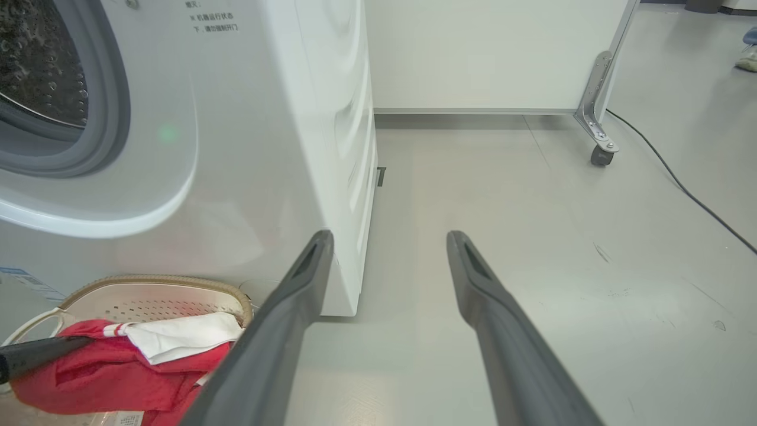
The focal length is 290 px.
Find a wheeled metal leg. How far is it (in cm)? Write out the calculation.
Position in the image: (587, 114)
Opposite edges: (592, 69), (599, 165)
Span in pixels = sqrt((599 - 592)^2 + (165 - 69)^2) = 96 px
Physical span ≈ 25.7 cm
Distance from the camera = focal length * physical span / span in pixels = 290 * 25.7 / 96 = 77.6 cm
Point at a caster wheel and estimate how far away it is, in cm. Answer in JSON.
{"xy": [600, 155], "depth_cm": 72.8}
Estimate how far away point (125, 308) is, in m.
0.435
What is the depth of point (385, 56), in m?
0.771
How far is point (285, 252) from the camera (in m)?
0.351
